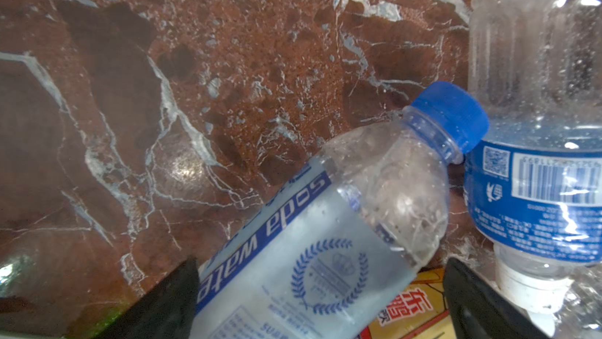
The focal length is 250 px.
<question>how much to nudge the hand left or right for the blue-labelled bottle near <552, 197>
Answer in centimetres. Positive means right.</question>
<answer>9.6</answer>
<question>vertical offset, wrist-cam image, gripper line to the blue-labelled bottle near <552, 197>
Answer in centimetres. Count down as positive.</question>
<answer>-2.1</answer>
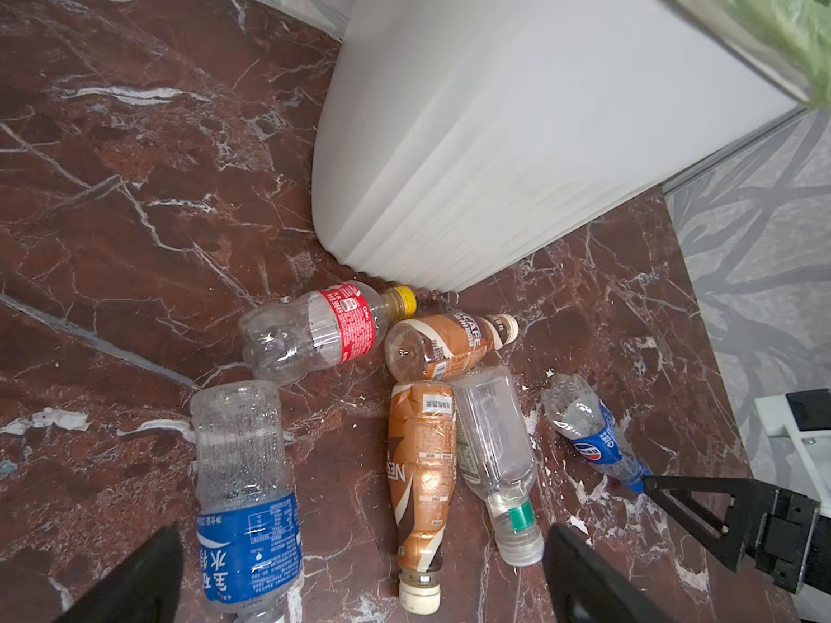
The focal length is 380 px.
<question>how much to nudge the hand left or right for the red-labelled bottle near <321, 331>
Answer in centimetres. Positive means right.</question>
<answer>-2.8</answer>
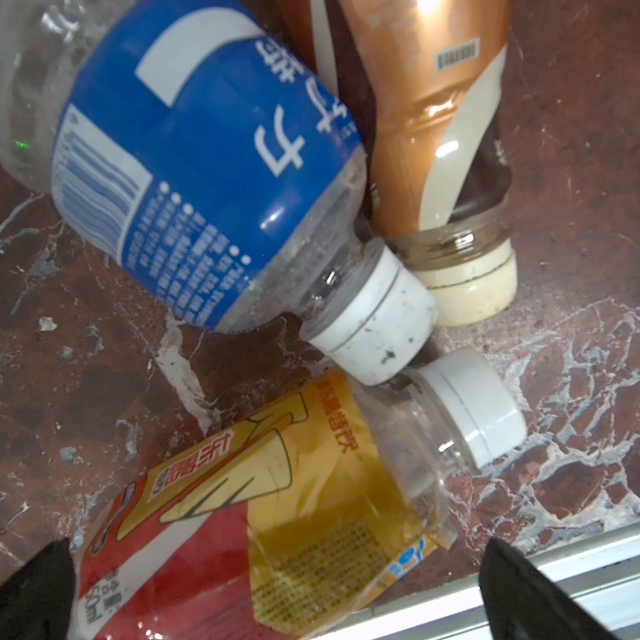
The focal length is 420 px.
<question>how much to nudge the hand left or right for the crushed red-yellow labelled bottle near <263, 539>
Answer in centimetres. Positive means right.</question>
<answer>-0.2</answer>
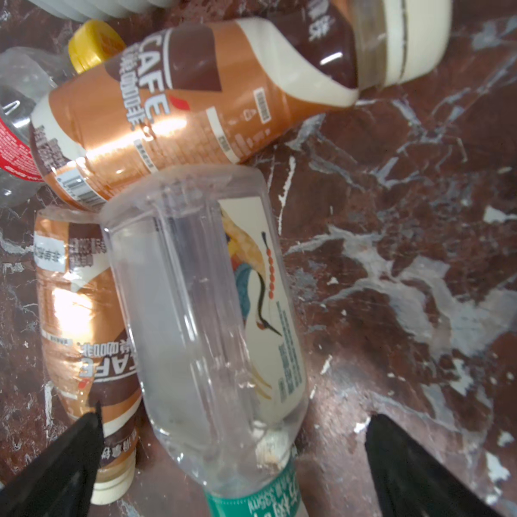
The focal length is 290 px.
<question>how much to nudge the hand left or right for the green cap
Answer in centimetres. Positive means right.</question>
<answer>1.1</answer>
